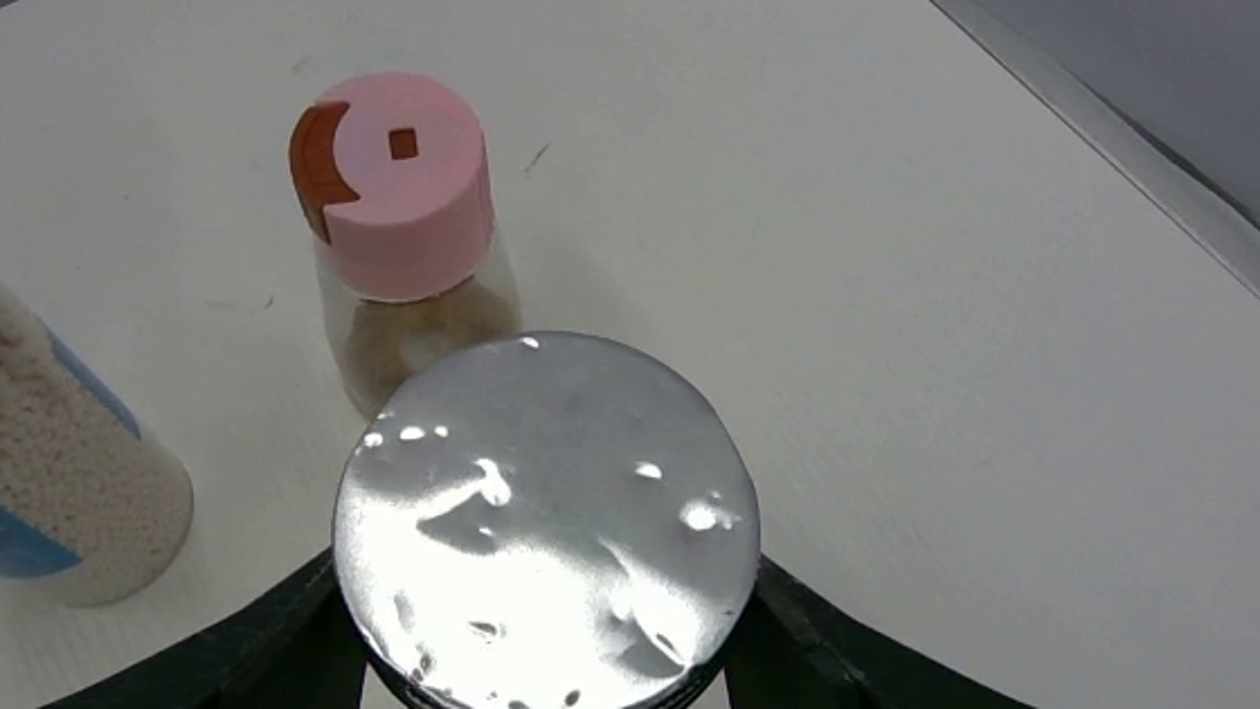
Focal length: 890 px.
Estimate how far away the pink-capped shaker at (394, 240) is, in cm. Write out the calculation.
Actual size ≈ 4.5 cm
Edges: (317, 258), (493, 218)
Size in pixels = √((493 - 317)² + (258 - 218)²) = 180 px
Distance from the camera = focal length · actual size / size in pixels = 890 · 4.5 / 180 = 22.2 cm
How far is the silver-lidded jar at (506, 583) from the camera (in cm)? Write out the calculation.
Actual size ≈ 5.6 cm
Edges: (397, 694), (699, 391)
Size in pixels = √((699 - 397)² + (694 - 391)²) = 428 px
Distance from the camera = focal length · actual size / size in pixels = 890 · 5.6 / 428 = 11.6 cm
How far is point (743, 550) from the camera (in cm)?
11.2
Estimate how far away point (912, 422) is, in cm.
29.7
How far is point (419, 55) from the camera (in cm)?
35.7
